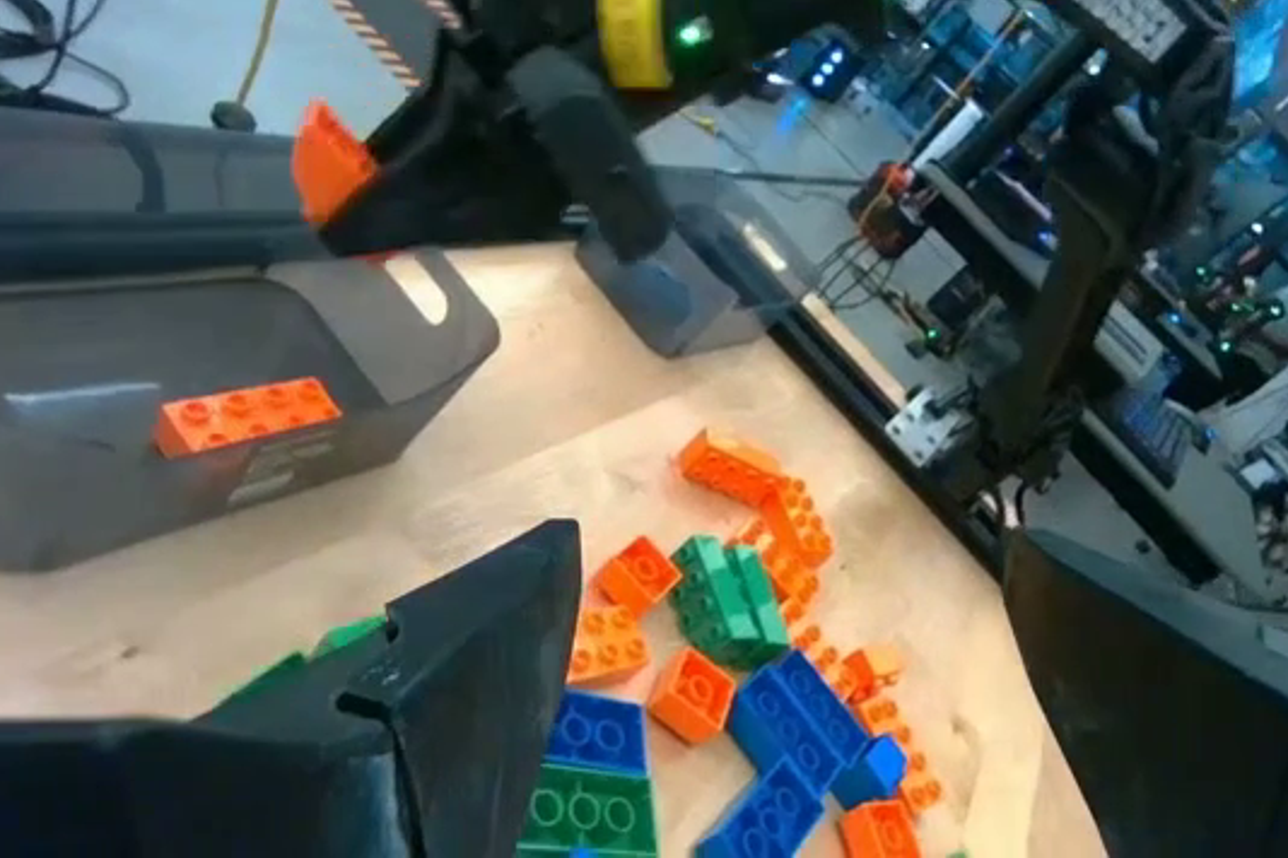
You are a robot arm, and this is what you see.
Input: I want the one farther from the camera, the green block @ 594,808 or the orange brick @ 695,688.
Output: the orange brick
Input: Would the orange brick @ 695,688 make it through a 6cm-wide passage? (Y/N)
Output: Y
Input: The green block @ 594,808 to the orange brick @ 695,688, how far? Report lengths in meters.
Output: 0.091m
